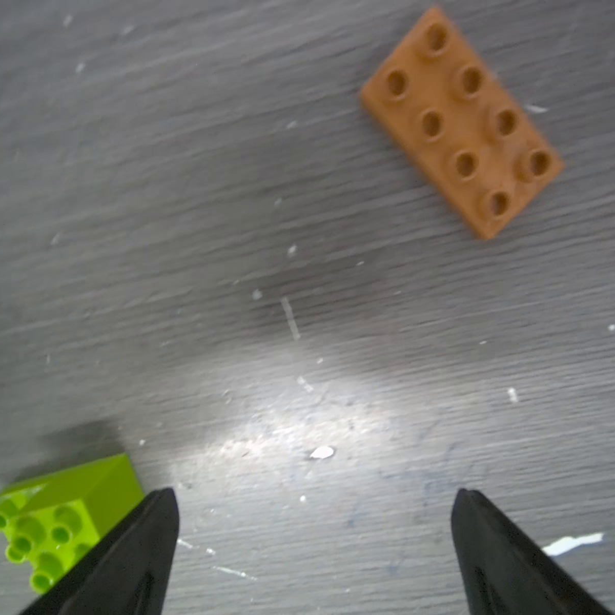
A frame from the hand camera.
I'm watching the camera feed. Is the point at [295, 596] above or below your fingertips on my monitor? below
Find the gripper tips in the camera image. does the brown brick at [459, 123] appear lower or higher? higher
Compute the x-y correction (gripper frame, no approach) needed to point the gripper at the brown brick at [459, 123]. 4.1 centimeters right; 8.8 centimeters up
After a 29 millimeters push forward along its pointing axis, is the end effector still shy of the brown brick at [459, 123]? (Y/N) Y
